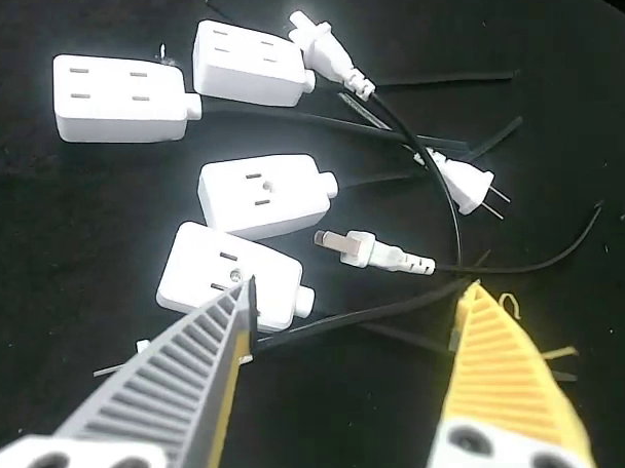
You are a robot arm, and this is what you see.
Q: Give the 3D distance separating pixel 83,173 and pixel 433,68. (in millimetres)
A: 192 mm
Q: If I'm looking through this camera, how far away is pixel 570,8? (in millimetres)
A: 327 mm
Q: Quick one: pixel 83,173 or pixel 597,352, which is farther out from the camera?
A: pixel 597,352
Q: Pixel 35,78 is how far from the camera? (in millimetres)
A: 197 mm
